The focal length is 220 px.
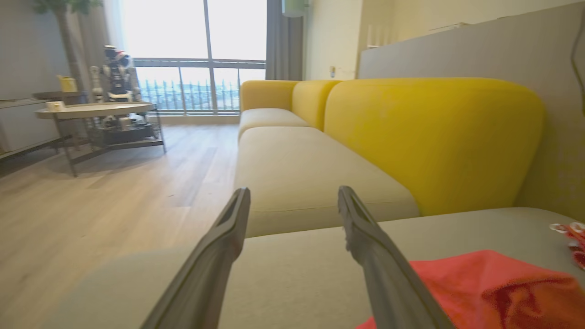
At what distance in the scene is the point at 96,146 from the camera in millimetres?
1864

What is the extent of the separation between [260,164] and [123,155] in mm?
1570

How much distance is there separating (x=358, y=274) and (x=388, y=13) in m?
1.744

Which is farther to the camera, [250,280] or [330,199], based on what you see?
[330,199]

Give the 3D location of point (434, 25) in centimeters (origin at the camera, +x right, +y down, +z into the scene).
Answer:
(78.7, -72.0, 119.2)

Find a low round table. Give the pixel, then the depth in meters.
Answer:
[96, 109], 1.396 meters

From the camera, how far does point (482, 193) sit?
1.988 ft

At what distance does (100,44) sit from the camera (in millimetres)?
2336

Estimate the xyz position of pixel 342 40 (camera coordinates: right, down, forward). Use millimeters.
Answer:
(404, -916, 1751)

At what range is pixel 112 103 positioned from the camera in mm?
1739

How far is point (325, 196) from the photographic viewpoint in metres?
0.643

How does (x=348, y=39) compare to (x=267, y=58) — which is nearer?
(x=348, y=39)

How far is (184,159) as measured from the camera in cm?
172.9

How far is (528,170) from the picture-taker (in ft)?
1.900

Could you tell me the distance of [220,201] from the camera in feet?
3.903

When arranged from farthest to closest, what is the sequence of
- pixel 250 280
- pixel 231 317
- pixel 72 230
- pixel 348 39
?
pixel 348 39 → pixel 72 230 → pixel 250 280 → pixel 231 317

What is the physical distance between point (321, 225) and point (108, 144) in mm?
2139

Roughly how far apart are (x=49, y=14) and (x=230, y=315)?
9.823ft
